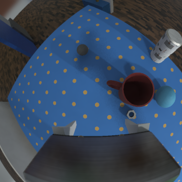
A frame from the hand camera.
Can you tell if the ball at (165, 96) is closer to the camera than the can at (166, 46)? no
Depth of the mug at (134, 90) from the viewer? 27.2 cm
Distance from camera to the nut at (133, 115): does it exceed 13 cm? yes
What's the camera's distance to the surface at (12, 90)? 40.5 cm
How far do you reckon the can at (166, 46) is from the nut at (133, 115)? 21.8 cm
